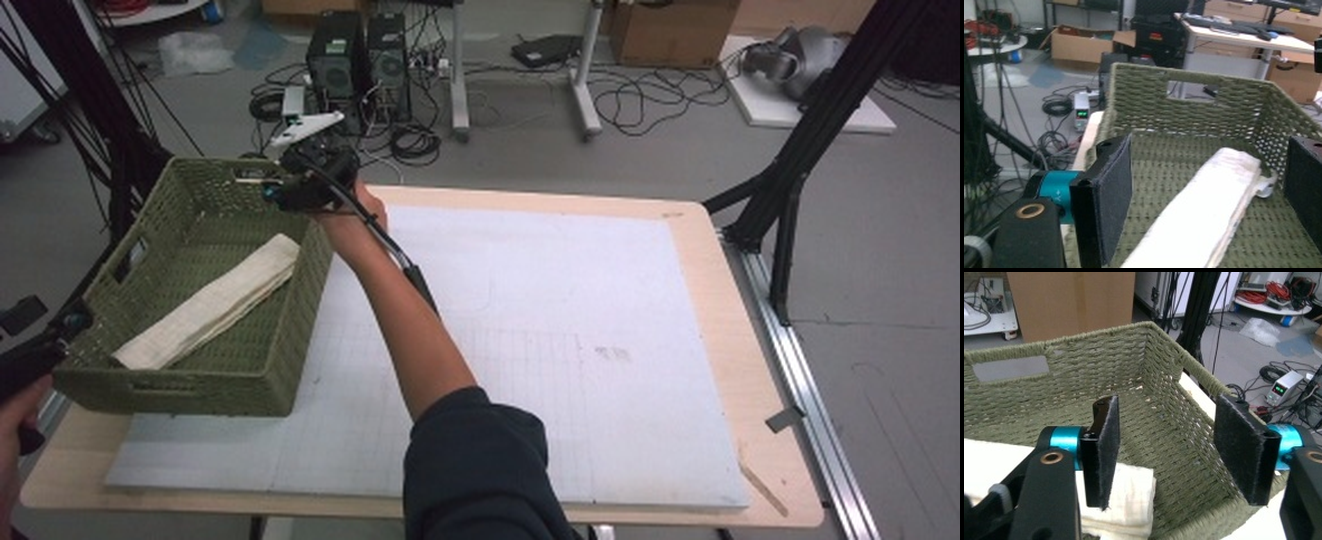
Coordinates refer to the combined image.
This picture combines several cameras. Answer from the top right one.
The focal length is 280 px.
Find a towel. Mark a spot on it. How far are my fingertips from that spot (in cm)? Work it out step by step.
Where the fingertips would meet: pixel (1205, 160), depth ≈ 11.4 cm
Towel: pixel (1199, 224), depth ≈ 29.2 cm
Forward = object depth − fingertip depth = 29.2 − 11.4 = 17.8 cm
Right of the fingertips ≈ 0.8 cm
Down from the fingertips ≈ 7.9 cm
Straight-line distance = √(forward² + right² + down²) = √(17.8² + 0.8² + 7.9²) = 19.5 cm
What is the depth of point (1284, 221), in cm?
34.8
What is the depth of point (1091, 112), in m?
1.696
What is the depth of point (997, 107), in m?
1.789
